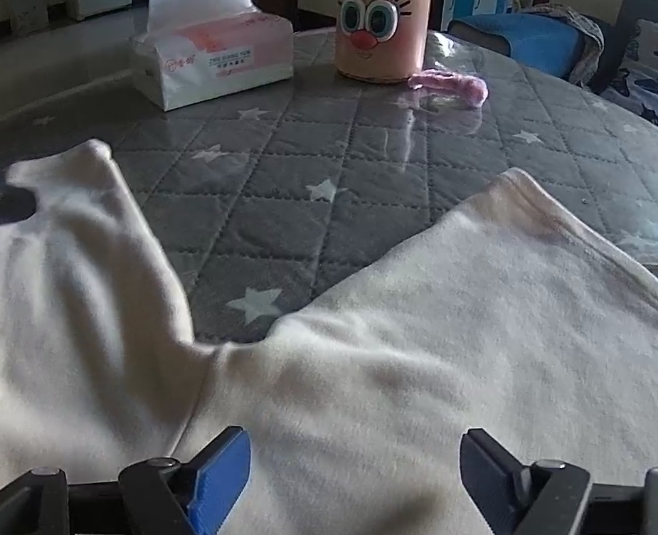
Say whether the desk located at (369, 160) is located less than 10 cm from the camera that shot this. Reply YES or NO.
NO
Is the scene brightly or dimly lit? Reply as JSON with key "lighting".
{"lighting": "dim"}
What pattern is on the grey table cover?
It has pale stars on a quilted diamond pattern.
I'm trying to tell which is farther from the camera, the point at (161, 154) or the point at (262, 413).
Probably the point at (161, 154).
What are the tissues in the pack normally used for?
Wiping hands, faces or spills
